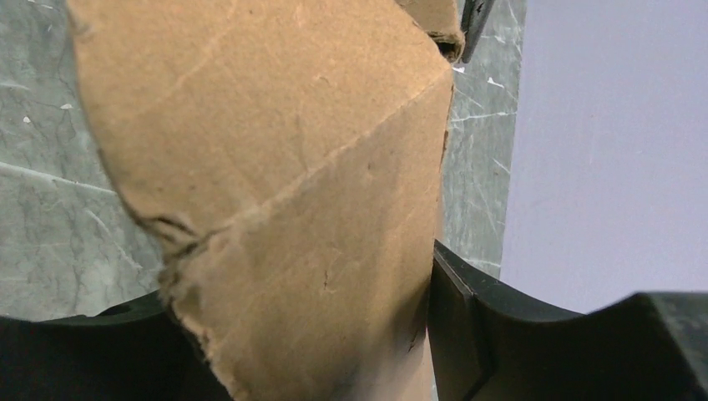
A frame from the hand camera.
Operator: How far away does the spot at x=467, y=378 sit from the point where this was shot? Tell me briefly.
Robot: 8.3 cm.
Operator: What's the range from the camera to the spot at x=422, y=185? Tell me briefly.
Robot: Roughly 8.8 cm.
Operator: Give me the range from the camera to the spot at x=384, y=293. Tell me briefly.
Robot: 9.1 cm.
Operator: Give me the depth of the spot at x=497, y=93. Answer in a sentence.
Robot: I'd estimate 50.4 cm.
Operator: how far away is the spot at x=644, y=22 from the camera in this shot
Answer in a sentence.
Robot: It's roughly 44.3 cm from the lens.
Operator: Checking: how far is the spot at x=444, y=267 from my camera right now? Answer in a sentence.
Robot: Its depth is about 10.4 cm.
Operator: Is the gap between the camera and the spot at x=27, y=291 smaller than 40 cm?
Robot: yes
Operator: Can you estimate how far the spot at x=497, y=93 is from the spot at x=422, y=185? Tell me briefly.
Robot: Approximately 47.5 cm.
